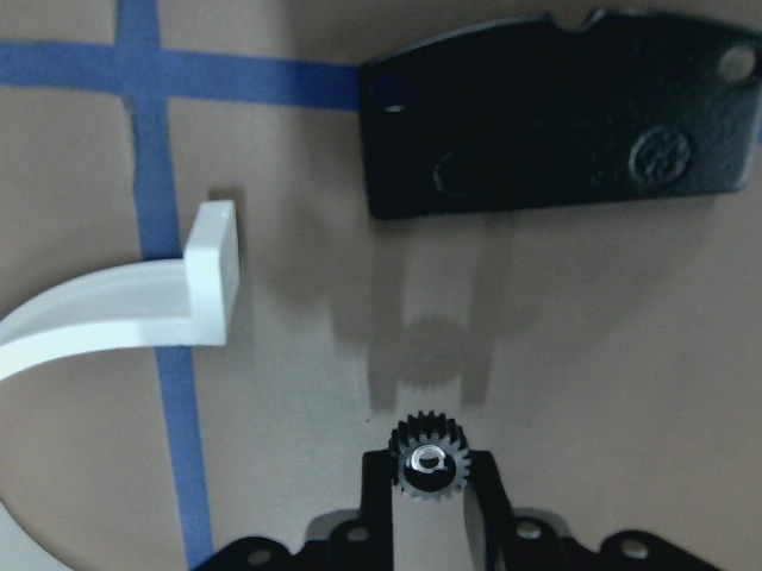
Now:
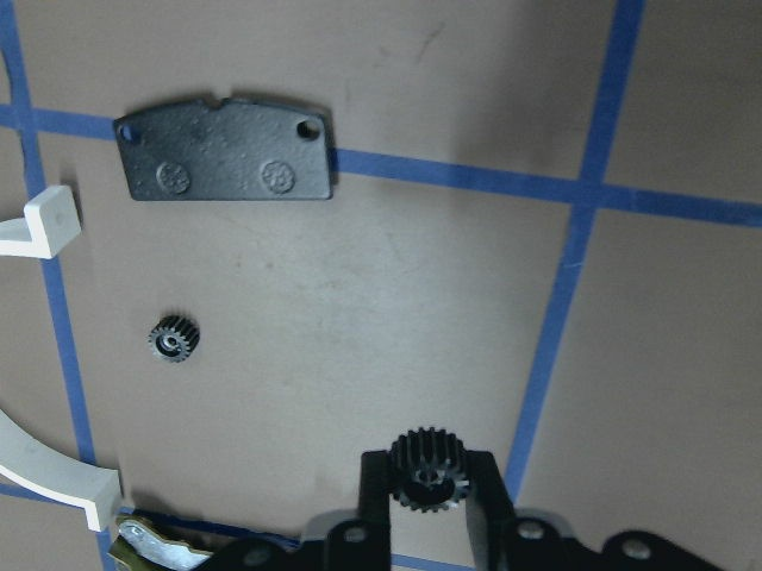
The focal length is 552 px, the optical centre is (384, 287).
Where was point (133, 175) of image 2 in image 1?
[383, 171]
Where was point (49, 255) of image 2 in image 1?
[221, 338]
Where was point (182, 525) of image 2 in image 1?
out of view
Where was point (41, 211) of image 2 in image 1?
[219, 256]
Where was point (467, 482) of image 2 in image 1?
on the gripper
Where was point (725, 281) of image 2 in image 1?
out of view
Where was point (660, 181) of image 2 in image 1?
out of view
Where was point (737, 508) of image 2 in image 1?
out of view
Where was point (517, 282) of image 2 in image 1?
out of view
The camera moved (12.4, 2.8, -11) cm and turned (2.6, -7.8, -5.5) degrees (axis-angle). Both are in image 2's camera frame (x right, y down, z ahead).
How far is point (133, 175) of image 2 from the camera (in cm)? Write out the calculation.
In image 1: (383, 171)
Lens distortion: small
Without the rotation = (383, 171) rotated by (-2.6, 7.8, 5.5) degrees = (468, 200)
Parallax in x = 468 − 133 = 335 px
Pixels from centre = 468 − 384 = 84 px
Depth = (focal length × move right − pixels from centre × move ahead) / parallax = (552 × 12.4 − 84 × (-11)) / 335 = (6844.8 − (-924)) / 335 = 7768.8 / 335 = 23.2 cm
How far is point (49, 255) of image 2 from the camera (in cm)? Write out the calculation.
In image 1: (221, 338)
Lens distortion: small
Without the rotation = (221, 338) rotated by (-2.6, 7.8, 5.5) degrees = (294, 349)
Parallax in x = 294 − 49 = 245 px
Pixels from centre = 294 − 384 = -90 px
Depth = (focal length × move right − pixels from centre × move ahead) / parallax = (552 × 12.4 − (-90) × (-11)) / 245 = (6844.8 − 990) / 245 = 5854.8 / 245 = 23.9 cm
